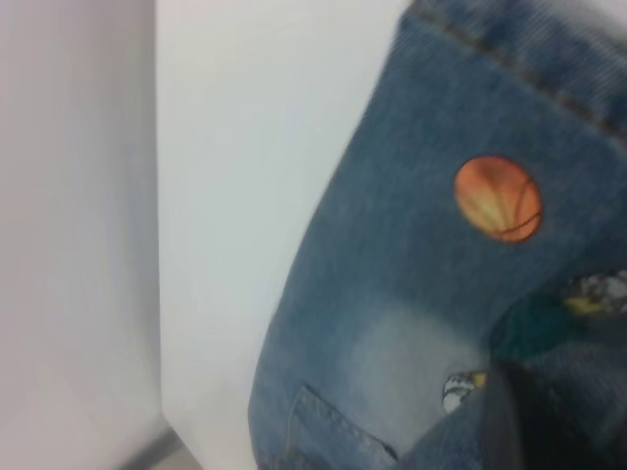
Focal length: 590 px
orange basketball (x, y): column 499, row 199
